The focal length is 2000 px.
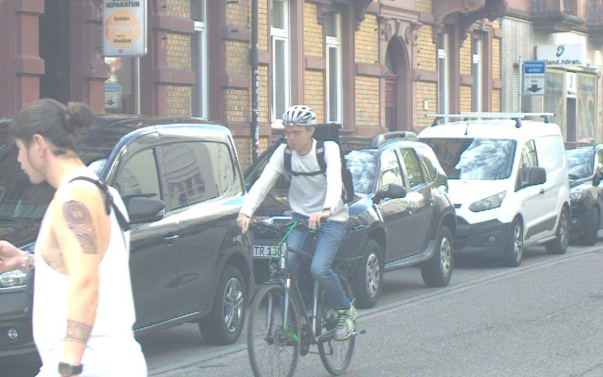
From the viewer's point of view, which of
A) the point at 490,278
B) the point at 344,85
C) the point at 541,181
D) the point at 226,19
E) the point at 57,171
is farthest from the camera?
the point at 344,85

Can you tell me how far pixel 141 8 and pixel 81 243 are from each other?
1848 cm

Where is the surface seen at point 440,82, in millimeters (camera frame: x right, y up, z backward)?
(2603, 1960, -37678)

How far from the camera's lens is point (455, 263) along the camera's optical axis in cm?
2158

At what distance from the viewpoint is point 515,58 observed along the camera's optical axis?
4276 centimetres

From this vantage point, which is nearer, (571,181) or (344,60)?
(571,181)

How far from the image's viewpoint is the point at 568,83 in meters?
43.4

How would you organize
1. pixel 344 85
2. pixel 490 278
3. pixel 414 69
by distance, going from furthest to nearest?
pixel 414 69 > pixel 344 85 > pixel 490 278

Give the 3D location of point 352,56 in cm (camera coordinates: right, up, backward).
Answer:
(87, 220, -3382)

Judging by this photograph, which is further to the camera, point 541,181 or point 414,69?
point 414,69

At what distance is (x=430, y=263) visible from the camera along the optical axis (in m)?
20.7

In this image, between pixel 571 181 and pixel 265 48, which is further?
pixel 265 48

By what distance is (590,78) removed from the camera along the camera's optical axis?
4932 cm

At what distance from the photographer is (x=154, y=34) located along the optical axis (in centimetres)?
2416

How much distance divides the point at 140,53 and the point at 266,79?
5.31 metres

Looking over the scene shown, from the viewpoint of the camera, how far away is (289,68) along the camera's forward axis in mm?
30779

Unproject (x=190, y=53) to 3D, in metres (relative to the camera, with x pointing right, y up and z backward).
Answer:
(-1.48, 1.80, -26.81)

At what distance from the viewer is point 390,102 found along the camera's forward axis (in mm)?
34870

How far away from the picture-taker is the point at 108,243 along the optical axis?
5781 millimetres

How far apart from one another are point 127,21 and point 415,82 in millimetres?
13384

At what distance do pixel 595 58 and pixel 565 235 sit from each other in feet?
63.7

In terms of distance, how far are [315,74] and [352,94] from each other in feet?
8.02

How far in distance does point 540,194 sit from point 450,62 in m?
13.3
